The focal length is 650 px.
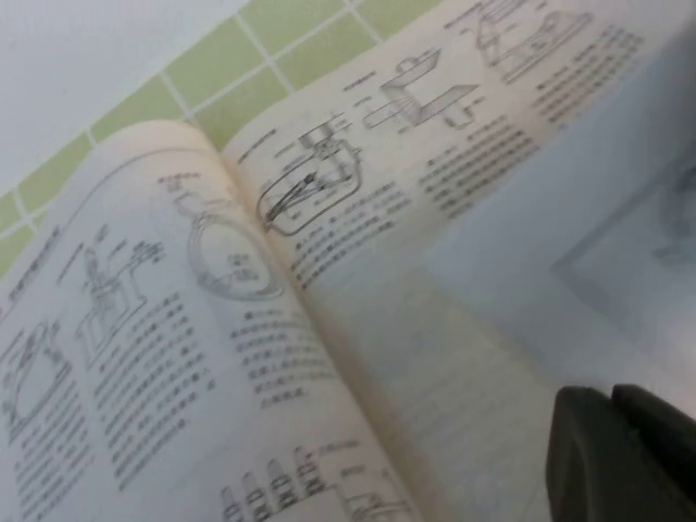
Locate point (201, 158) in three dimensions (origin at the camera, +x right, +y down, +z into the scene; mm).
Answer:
(-63, -49, 291)

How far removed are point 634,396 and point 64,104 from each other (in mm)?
319

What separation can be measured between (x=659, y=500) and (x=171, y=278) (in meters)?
0.203

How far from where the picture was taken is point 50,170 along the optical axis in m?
0.358

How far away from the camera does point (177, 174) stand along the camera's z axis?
28.3cm

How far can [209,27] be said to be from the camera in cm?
35.1

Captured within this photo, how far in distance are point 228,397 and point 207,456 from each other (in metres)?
0.019

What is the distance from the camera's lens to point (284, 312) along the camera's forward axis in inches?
9.28

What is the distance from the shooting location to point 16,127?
0.334m

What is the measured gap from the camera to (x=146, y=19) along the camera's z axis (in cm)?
33.1

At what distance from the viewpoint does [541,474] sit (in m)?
0.200

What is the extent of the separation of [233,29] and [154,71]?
0.155 feet

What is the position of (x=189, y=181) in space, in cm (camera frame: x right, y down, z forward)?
(-6.5, -3.7, 27.8)

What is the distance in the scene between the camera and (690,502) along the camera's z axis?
0.076m

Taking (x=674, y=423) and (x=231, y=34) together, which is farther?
(x=231, y=34)

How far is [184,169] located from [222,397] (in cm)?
11.3

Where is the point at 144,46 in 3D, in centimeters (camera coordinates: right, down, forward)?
(-10.3, -11.5, 34.0)

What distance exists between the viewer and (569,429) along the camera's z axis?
0.102m
